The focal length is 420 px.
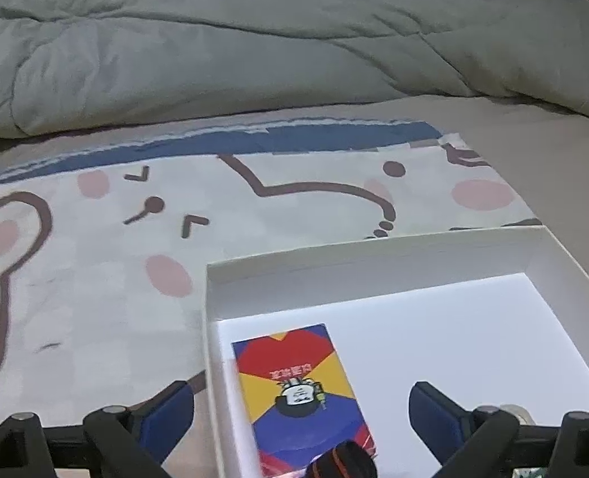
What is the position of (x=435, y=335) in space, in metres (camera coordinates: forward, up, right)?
(0.269, -0.064, 0.096)

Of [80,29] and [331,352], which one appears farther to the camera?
[80,29]

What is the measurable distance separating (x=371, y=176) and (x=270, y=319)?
0.209 meters

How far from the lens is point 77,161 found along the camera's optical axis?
40.1 centimetres

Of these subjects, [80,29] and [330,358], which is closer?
[330,358]

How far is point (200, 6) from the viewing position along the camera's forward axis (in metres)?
0.537

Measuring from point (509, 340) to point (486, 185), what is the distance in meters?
0.188

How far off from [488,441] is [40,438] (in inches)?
3.95

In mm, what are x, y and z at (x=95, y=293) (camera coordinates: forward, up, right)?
(279, -36, -145)

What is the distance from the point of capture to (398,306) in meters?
0.288

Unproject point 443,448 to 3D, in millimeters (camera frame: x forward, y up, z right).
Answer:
(103, -59, 43)

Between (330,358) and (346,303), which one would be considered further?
(346,303)

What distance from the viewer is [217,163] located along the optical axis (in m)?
0.393

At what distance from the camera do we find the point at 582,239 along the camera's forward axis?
0.395 metres

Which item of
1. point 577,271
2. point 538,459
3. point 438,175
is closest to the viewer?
point 538,459

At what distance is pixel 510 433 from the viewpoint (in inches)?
3.11

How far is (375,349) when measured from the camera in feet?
0.849

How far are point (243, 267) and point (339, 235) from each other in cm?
12.0

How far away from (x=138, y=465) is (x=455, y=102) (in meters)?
0.708

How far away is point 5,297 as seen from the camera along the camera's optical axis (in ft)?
0.876

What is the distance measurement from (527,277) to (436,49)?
1.492 ft

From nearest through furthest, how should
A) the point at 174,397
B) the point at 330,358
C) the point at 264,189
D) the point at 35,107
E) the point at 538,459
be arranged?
the point at 538,459
the point at 174,397
the point at 330,358
the point at 264,189
the point at 35,107

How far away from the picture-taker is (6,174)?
41.2cm
